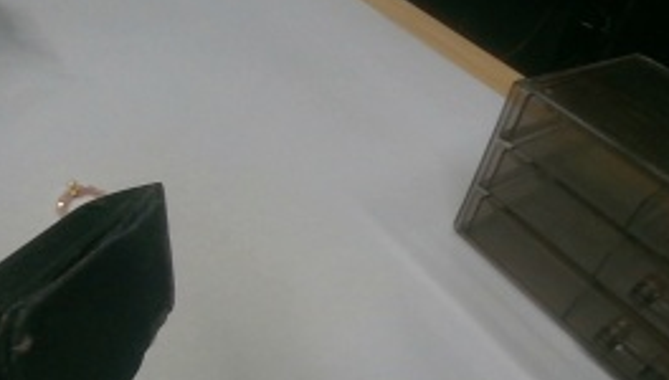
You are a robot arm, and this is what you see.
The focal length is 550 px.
* **point 171,219-point 64,355 closer to camera:** point 64,355
* **point 571,135 camera depth:** 25.4 centimeters
* **far object point 234,252 vs point 437,87:** point 437,87
